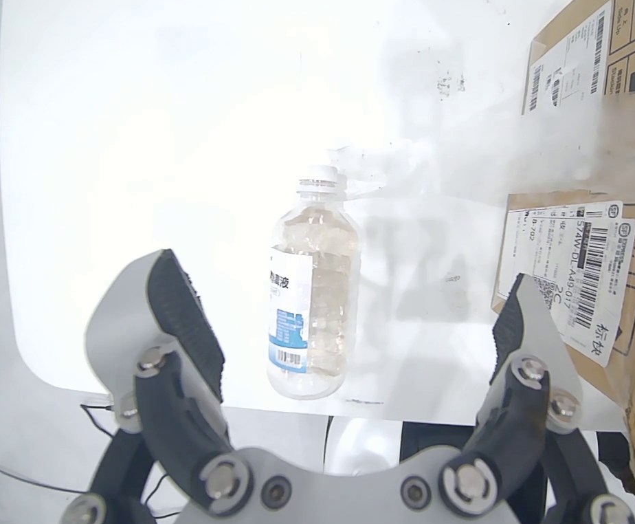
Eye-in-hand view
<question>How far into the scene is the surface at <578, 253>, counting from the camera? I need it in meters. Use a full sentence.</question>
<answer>The surface at <578, 253> is at a depth of 0.174 m.</answer>
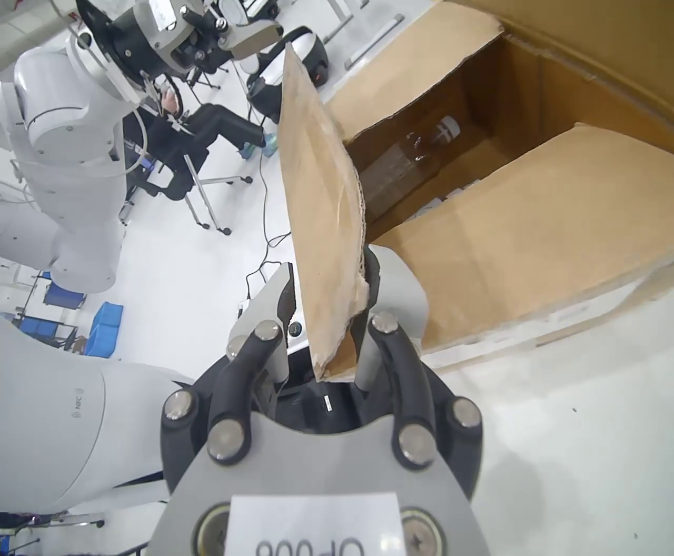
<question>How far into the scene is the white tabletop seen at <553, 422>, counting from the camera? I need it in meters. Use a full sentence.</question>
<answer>The white tabletop seen at <553, 422> is at a depth of 0.199 m.</answer>
